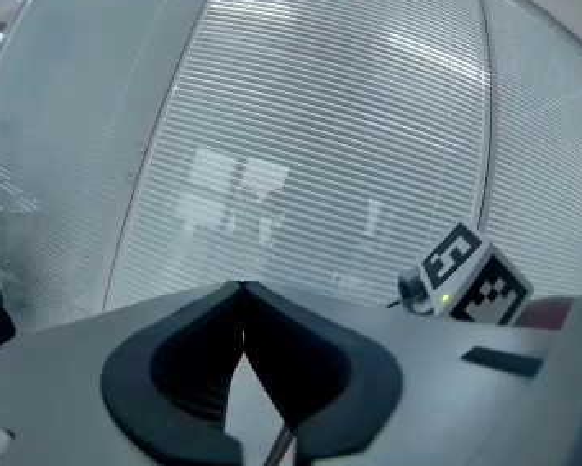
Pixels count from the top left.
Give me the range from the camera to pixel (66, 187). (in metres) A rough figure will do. Maybe 0.65 m.
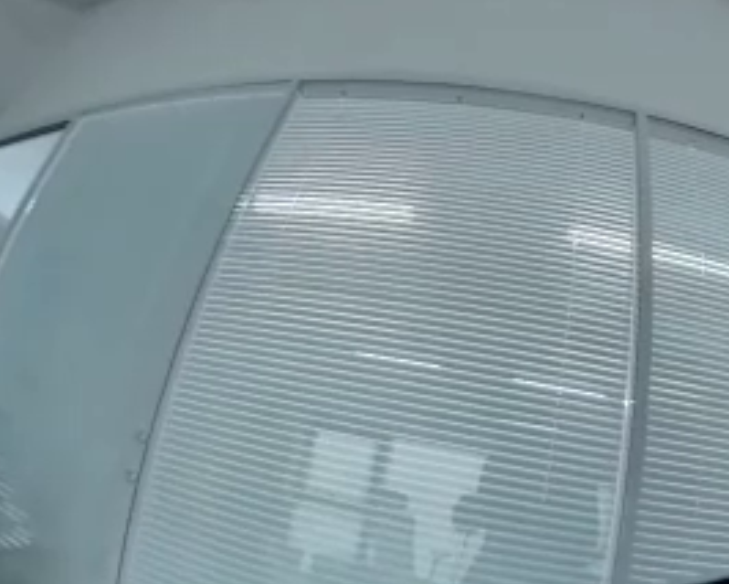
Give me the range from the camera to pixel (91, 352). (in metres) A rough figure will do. Maybe 1.15 m.
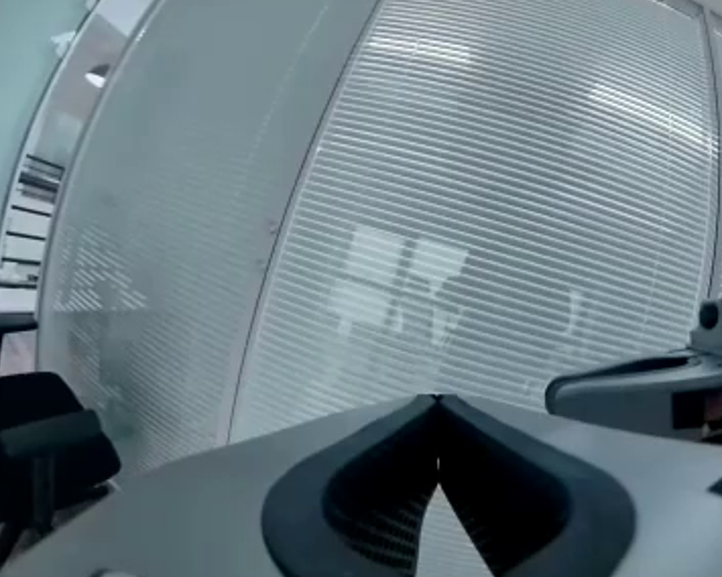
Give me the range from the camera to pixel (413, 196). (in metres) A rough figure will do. Maybe 0.69 m.
